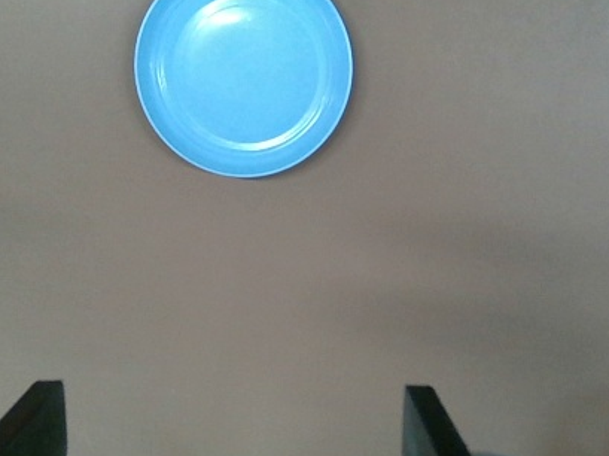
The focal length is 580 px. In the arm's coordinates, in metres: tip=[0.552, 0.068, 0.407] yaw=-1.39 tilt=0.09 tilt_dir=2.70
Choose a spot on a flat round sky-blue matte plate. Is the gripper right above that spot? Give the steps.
Flat round sky-blue matte plate: at (243, 66)
Going straight down, the gripper lands at: (284, 173)
Error right in the image: about -0.037 m
Error up in the image: about 0.099 m
Image right, in the arm's axes = (cos(yaw), sin(yaw)) = (cos(-1.39), sin(-1.39)) = (0.180, -0.984)
Image up, in the arm's axes = (-sin(yaw), cos(yaw)) = (0.984, 0.180)
Move = error right * image right + error up * image up = -0.037 * (0.180, -0.984) + 0.099 * (0.984, 0.180) = (0.091, 0.054) m
Target = tip + move = (0.552, 0.068) + (0.091, 0.054) = (0.643, 0.122) m
Distance to move = sqrt(0.091^2 + 0.054^2) = 0.106 m
Lined up (within 0.02 m)? 0.106 >= 0.02, so no
